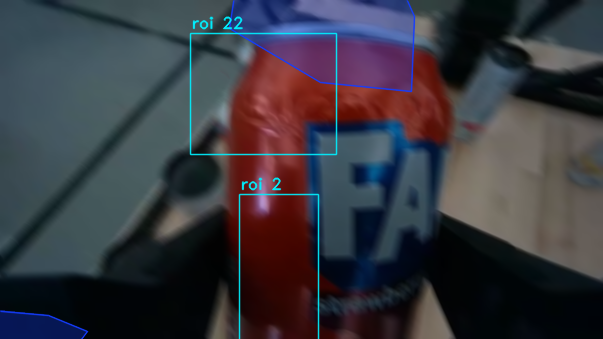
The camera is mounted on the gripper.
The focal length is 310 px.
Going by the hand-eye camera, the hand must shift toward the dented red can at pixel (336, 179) up.
